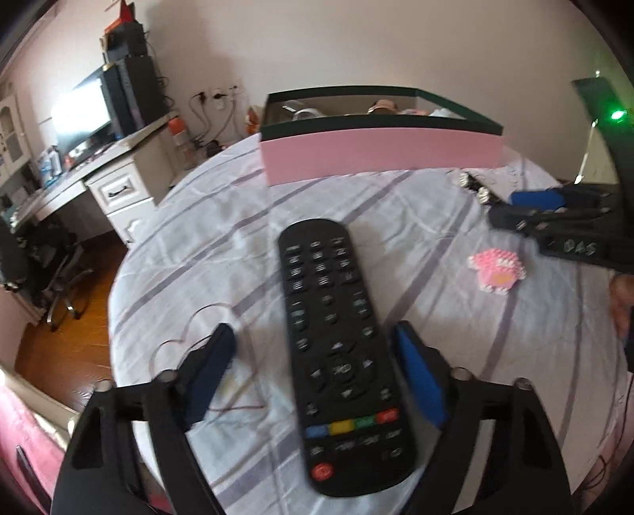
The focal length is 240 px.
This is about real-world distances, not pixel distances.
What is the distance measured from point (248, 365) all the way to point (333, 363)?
1.66 inches

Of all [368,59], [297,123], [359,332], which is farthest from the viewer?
[368,59]

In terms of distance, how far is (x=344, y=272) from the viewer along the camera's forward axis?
125mm

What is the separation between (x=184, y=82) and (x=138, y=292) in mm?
1325

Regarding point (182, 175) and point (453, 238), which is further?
point (182, 175)

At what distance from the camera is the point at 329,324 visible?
0.343ft

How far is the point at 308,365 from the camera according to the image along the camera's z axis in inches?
3.62

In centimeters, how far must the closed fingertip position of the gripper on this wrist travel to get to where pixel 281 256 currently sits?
4.2

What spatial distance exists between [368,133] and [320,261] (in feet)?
0.465

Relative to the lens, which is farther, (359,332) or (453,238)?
(453,238)

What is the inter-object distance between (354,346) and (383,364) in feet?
0.048

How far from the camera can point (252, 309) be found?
0.420 ft

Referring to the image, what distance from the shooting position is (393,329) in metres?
0.108

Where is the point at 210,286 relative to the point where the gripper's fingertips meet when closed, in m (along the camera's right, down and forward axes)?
(-0.062, -0.019, 0.012)

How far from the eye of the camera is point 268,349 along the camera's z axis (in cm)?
11.2

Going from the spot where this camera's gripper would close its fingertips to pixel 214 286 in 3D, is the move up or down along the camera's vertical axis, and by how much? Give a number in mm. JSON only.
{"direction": "up", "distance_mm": 19}

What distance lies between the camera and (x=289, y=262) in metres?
0.135

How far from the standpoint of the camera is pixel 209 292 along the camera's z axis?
0.455 feet

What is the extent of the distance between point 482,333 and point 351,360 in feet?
0.248

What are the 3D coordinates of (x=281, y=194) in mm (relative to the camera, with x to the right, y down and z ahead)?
(-26, -58, 207)

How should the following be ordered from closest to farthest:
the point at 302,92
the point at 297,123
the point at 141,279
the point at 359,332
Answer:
the point at 359,332 → the point at 141,279 → the point at 297,123 → the point at 302,92

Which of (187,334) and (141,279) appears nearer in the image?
(187,334)

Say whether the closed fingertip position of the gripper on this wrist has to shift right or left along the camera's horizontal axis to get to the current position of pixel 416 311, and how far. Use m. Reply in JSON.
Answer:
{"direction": "right", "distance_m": 0.055}

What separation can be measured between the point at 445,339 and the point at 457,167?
212mm

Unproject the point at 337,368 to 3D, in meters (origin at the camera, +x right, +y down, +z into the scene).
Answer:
(0.010, 0.042, 0.090)

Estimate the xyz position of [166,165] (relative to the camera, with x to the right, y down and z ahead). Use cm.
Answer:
(-65.8, -43.2, 90.6)

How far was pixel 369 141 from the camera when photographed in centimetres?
20.3
